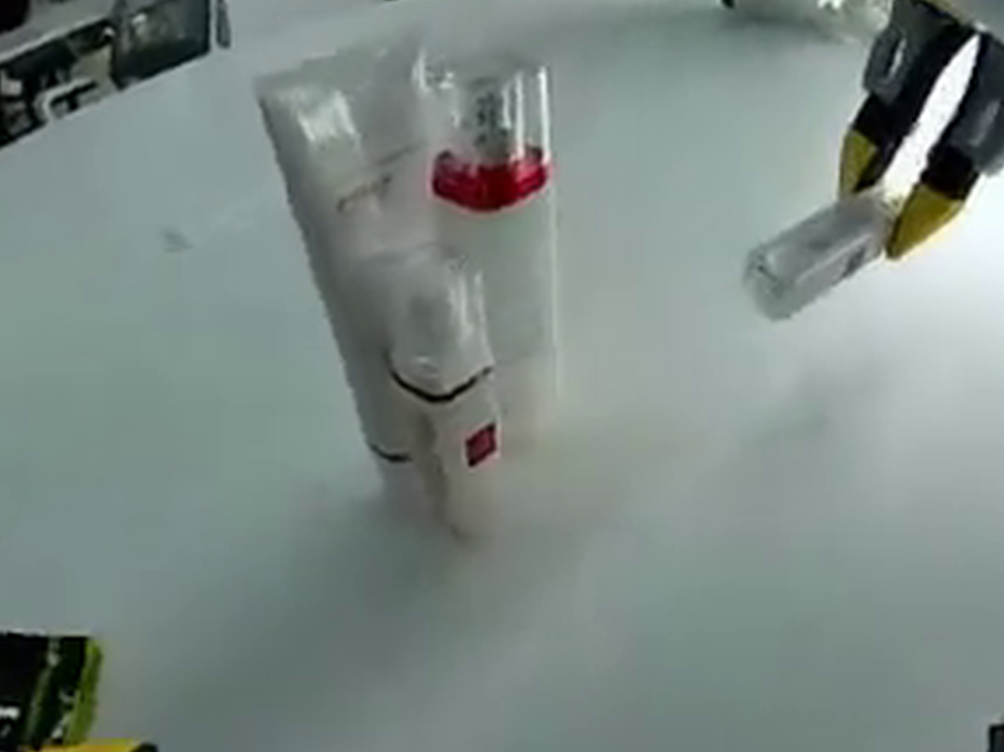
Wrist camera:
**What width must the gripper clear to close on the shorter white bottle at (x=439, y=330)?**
around 3.2 centimeters

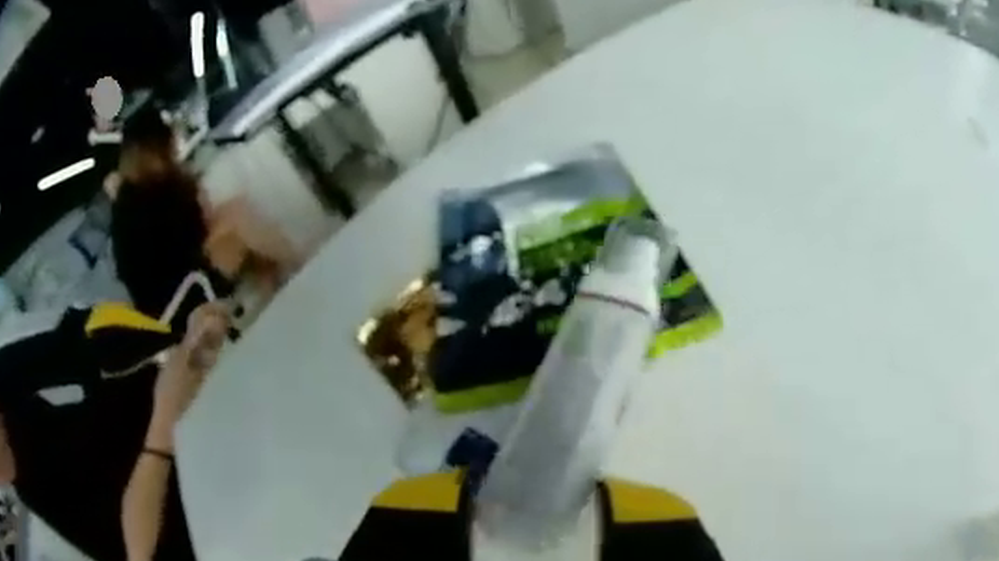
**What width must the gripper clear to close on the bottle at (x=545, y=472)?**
around 2.8 centimeters

